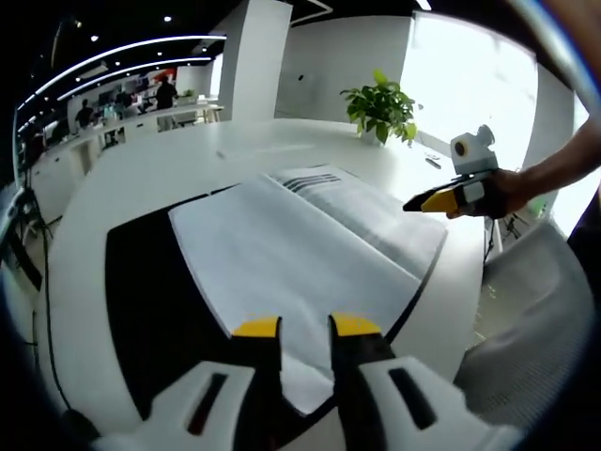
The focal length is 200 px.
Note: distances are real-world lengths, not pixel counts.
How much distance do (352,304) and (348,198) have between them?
197 millimetres

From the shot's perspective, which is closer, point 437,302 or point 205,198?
point 437,302

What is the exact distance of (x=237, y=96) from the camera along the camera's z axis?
217.2 centimetres

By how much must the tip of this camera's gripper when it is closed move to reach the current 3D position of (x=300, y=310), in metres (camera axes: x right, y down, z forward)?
(-0.007, 0.015, 0.045)

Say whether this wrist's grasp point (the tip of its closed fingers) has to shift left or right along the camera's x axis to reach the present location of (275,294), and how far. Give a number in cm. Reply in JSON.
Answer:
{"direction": "left", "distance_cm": 2.9}

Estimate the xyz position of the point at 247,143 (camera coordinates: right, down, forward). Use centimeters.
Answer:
(-17.2, -25.0, 54.9)

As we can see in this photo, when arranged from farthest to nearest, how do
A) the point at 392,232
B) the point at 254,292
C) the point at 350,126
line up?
the point at 350,126
the point at 392,232
the point at 254,292

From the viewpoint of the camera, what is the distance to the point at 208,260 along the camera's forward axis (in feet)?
0.62

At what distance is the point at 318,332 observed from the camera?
0.15 metres

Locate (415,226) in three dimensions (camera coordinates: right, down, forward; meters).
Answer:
(0.182, 0.003, 0.286)

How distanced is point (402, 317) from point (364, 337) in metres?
0.12

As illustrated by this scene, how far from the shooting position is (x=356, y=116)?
81.0 cm

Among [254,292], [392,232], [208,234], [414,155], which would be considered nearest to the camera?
[254,292]

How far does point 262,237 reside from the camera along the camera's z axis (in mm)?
228

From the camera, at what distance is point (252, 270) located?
18.9 centimetres

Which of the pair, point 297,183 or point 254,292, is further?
point 297,183

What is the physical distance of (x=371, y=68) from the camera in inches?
77.68

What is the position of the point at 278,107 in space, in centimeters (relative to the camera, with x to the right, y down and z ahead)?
(-49.3, -229.7, 335.0)

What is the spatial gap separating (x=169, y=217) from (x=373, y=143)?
882 millimetres

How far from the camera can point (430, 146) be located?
6.100 feet

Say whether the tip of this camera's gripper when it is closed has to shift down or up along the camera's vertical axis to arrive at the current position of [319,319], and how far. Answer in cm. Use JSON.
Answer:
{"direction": "down", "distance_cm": 2.2}

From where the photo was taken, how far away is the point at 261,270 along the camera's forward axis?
7.49 inches

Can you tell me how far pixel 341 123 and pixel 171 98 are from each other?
12.851 feet

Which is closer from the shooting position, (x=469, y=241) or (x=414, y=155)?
(x=469, y=241)

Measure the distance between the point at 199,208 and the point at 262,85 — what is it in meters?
2.88

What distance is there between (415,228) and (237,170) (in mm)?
351

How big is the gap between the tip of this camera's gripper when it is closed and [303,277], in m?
0.07
